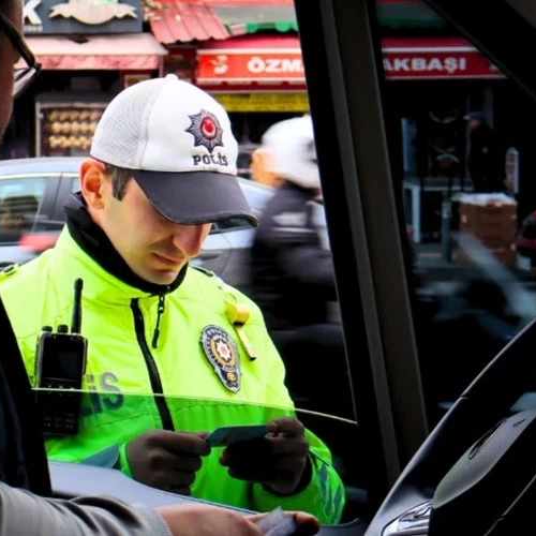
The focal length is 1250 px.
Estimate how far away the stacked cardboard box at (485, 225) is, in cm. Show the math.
Edge pixels: (471, 193), (471, 263)
True span ≈ 14.5 cm
Span in pixels = 263 − 193 = 70 px
Depth = focal length × true span / span in pixels = 1250 × 14.5 / 70 = 258.9 cm
